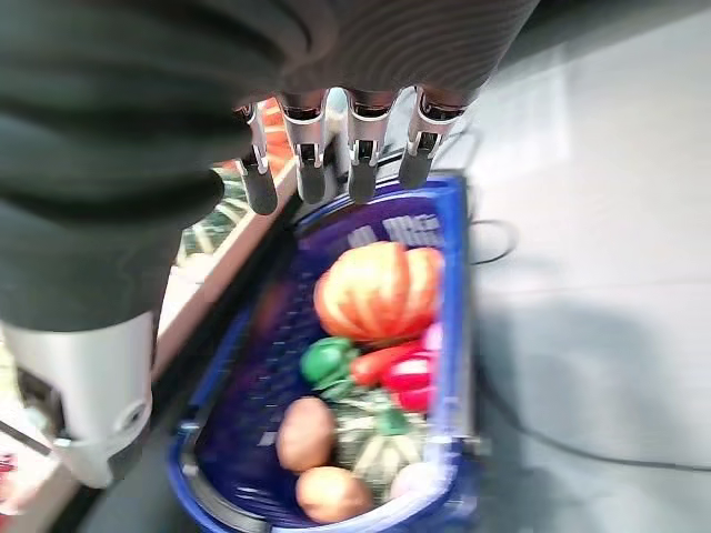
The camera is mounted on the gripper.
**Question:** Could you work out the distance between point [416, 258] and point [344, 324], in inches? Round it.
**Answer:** roughly 6 inches

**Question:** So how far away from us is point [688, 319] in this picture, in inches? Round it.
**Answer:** Point [688, 319] sits about 21 inches away.

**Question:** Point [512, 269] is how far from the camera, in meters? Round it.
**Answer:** Its depth is about 0.76 meters.

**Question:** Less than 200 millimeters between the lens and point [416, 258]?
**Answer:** No

